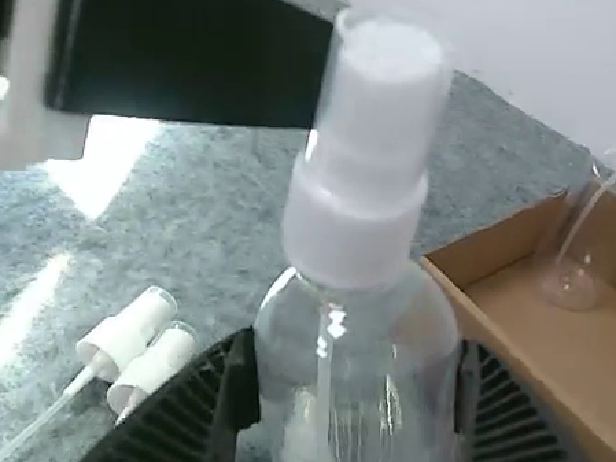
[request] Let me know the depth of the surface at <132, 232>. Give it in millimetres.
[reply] 312 mm
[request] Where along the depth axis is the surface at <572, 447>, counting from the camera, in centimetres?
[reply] 9.1 cm
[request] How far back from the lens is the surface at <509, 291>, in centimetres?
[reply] 35.2 cm
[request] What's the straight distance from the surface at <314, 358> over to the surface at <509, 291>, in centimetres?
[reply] 26.0 cm
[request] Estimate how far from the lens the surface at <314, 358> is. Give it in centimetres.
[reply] 11.9 cm
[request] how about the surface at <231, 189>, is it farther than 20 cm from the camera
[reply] yep
